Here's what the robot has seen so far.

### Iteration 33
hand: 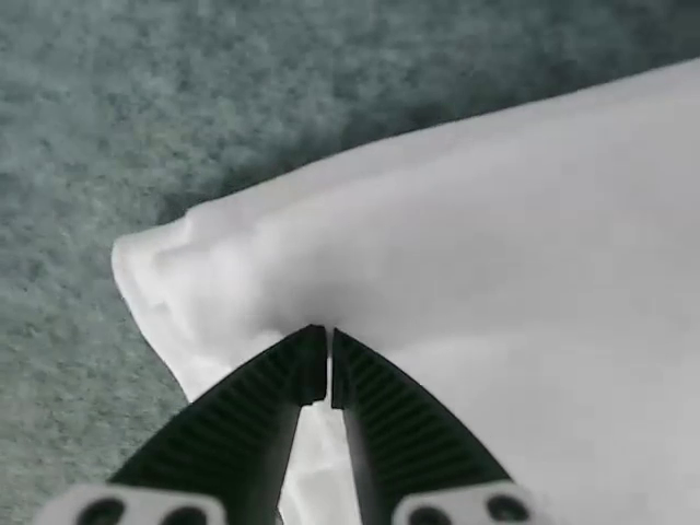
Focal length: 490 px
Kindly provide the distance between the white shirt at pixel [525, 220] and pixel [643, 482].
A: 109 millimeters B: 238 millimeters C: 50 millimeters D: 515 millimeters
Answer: A
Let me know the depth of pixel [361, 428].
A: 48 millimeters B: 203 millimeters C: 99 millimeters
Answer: C

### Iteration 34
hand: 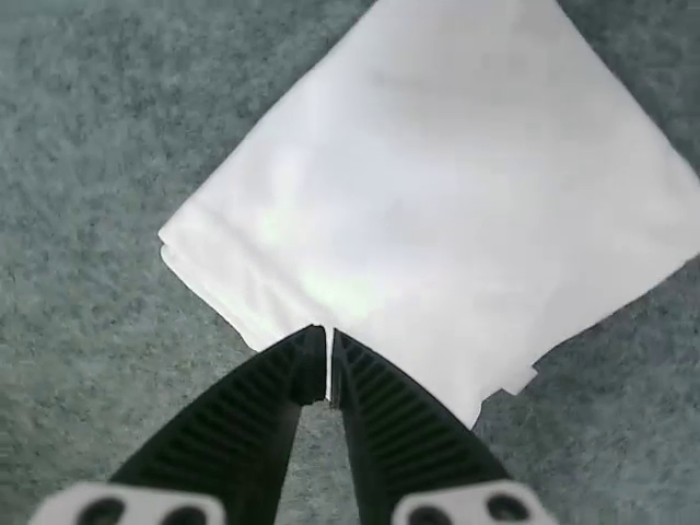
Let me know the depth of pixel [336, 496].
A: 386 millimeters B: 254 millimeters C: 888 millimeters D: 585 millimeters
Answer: B
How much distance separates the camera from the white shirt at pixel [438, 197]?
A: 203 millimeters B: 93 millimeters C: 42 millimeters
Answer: A

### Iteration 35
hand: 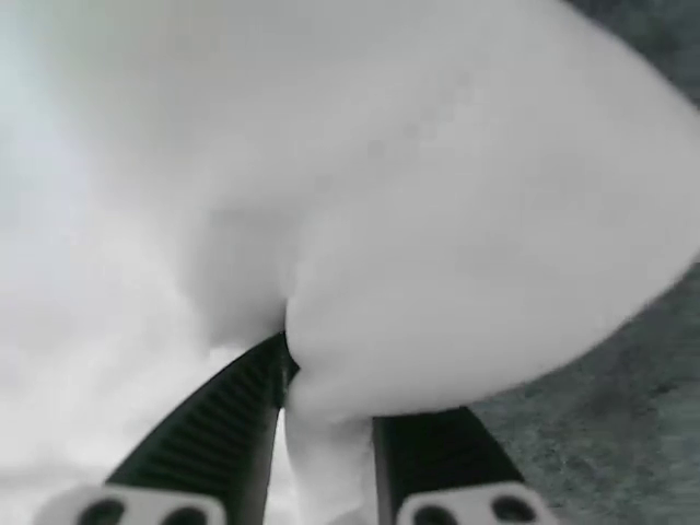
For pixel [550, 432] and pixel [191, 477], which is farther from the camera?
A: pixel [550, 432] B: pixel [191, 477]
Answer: A
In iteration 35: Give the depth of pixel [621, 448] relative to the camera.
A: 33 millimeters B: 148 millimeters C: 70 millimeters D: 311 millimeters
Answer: B
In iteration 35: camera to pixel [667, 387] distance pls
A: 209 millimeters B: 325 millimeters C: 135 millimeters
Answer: C
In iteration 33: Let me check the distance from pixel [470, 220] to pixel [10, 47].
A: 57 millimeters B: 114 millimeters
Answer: B
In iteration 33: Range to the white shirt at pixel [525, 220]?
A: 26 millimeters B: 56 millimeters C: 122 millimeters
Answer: C
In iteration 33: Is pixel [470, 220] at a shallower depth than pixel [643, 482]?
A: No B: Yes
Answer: B
